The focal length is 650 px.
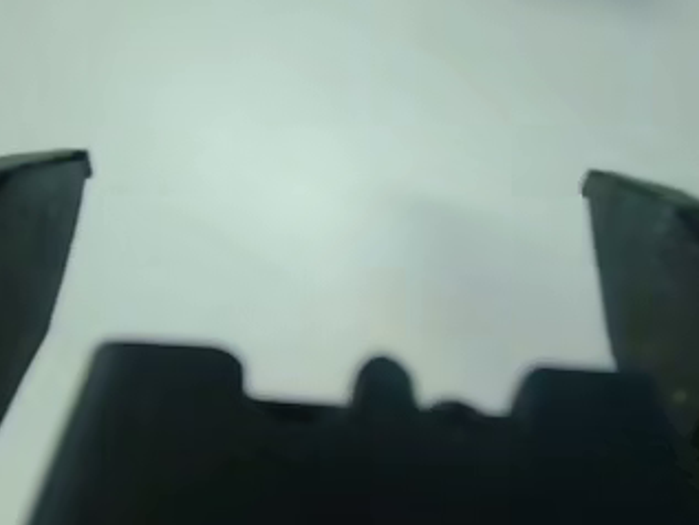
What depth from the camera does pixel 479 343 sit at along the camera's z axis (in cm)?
16.9

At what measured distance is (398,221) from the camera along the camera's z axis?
0.177 metres

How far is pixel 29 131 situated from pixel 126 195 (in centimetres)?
3.8

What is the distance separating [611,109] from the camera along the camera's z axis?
178 mm

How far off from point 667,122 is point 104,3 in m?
0.169

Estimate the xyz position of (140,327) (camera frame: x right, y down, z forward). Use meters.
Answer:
(-0.059, 0.018, 0.183)

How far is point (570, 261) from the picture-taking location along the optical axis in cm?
17.2

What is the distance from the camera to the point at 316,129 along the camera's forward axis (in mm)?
186

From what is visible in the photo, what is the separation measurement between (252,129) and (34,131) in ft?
0.221

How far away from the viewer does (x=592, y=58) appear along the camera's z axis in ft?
0.594

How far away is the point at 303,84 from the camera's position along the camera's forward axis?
188mm

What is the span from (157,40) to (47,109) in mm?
40

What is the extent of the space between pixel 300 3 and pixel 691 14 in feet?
0.362

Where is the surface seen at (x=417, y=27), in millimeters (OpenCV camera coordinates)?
(20, -68, 187)

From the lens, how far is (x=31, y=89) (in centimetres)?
19.6

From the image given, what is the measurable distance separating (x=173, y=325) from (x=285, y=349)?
0.110 feet

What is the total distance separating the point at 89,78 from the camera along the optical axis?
19.5cm

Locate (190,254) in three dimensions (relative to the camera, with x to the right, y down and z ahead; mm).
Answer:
(-45, -2, 183)
